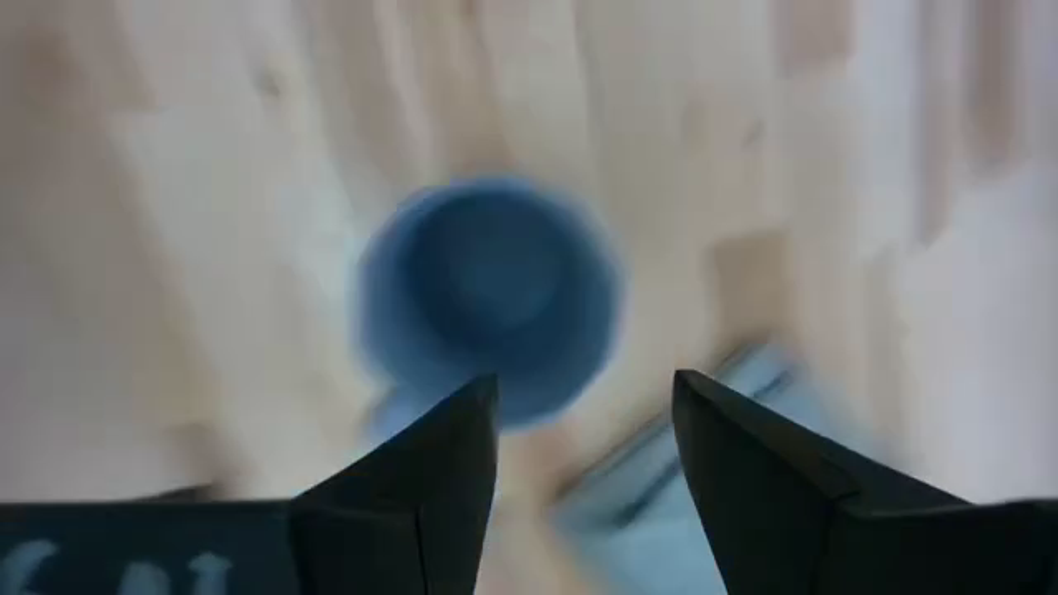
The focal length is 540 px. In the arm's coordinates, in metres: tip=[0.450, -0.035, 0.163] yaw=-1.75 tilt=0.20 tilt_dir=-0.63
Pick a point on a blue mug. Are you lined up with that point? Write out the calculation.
Blue mug: pixel (490, 280)
Going straight down, the gripper lands at: (529, 293)
Gap right in the image ~ -0.019 m
Gap up in the image ~ 0.007 m
Image right, in the arm's axes = (cos(yaw), sin(yaw)) = (cos(-1.75), sin(-1.75)) = (-0.178, -0.984)
Image up, in the arm's axes = (-sin(yaw), cos(yaw)) = (0.984, -0.178)
Move = gap right * image right + gap up * image up = -0.019 * (-0.178, -0.984) + 0.007 * (0.984, -0.178) = (0.010, 0.017) m
Goal = tip + move = (0.450, -0.035) + (0.010, 0.017) = (0.460, -0.018) m
Length of the move = sqrt(0.010**2 + 0.017**2) = 0.01972 m
Lined up (within 0.02 m)? 0.01972 < 0.02, so yes
